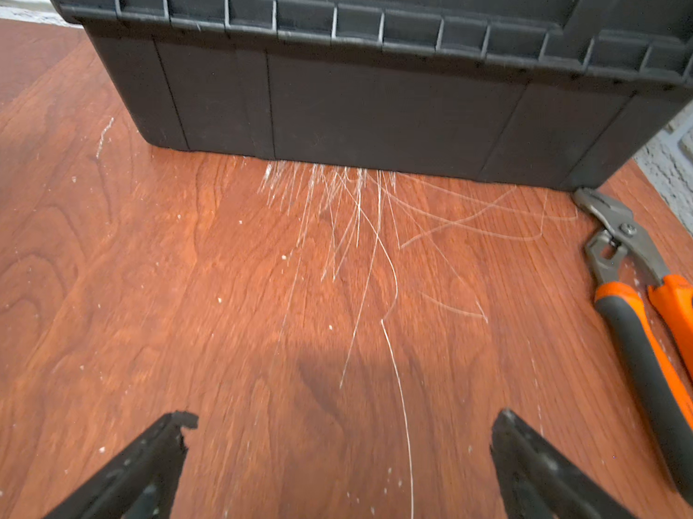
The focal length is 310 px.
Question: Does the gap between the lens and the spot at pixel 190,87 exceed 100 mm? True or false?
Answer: True.

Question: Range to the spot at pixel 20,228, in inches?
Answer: Roughly 7.6 in.

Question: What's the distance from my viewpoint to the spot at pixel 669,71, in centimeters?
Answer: It's roughly 17.8 cm from the lens.

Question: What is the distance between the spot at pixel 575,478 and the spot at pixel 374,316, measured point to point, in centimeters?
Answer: My estimate is 11.8 cm.

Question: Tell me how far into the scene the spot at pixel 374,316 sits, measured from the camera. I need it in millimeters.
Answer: Somewhere near 181 mm.

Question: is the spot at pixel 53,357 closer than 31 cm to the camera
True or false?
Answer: True.

